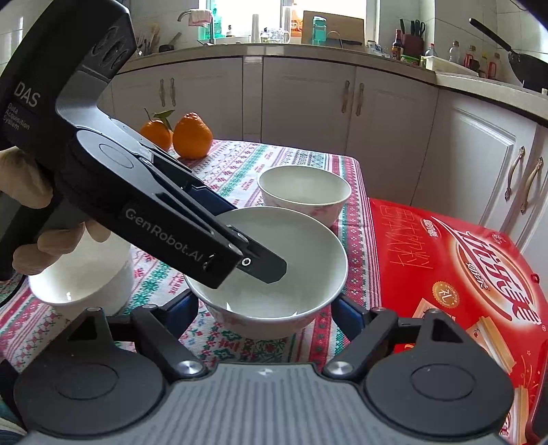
Report the depth value at the spot at pixel (408, 327). Depth: 8.6 centimeters.
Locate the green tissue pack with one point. I don't see the green tissue pack anywhere in the frame.
Point to the held bowl, then give the depth in cm. (284, 288), 18.6 centimeters
